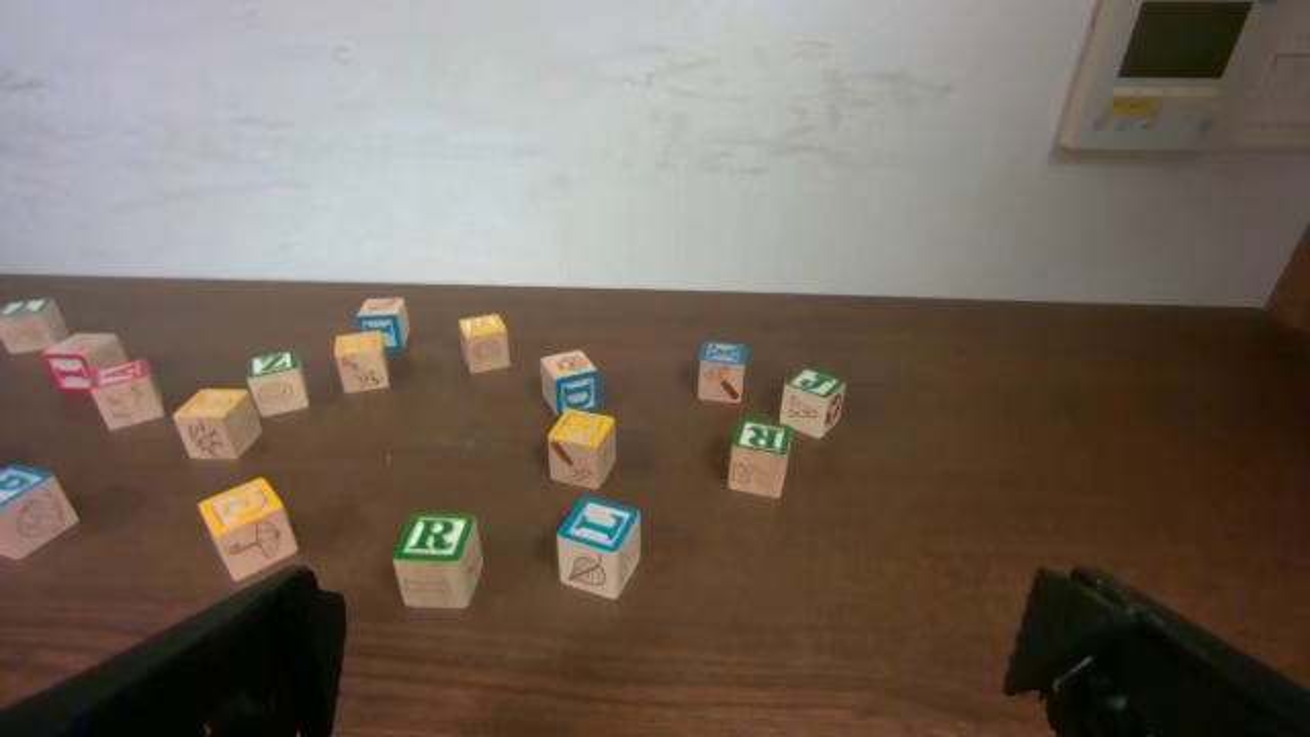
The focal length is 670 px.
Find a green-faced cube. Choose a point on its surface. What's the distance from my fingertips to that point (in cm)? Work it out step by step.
Where the fingertips would meet: at (647, 610), depth ≈ 9.5 cm
Green-faced cube: at (439, 551), depth ≈ 29.6 cm
Forward = object depth − fingertip depth = 29.6 − 9.5 = 20.1 cm
Right of the fingertips ≈ -9.4 cm
Down from the fingertips ≈ 4.8 cm
Total distance = √(forward² + right² + down²) = √(20.1² + (-9.4)² + 4.8²) = 22.7 cm
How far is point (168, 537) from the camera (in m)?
0.35
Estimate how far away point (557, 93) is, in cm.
55.9
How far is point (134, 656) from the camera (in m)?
0.06
